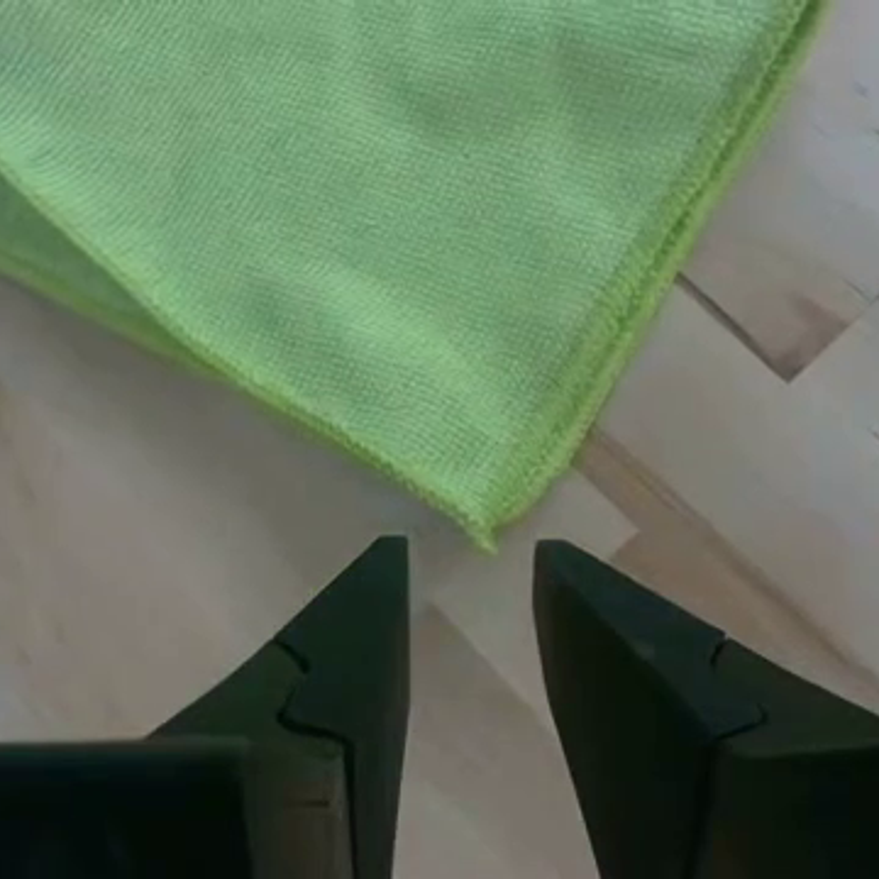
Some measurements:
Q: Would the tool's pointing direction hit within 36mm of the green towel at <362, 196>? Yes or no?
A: no
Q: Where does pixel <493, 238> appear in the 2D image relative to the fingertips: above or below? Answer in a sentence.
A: Pixel <493, 238> appears above the fingertips in the 2D image.
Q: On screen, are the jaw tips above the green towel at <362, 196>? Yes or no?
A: No.
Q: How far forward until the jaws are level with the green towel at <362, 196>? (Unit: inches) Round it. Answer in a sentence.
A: To be level with the green towel at <362, 196>, the gripper must still advance 4in.
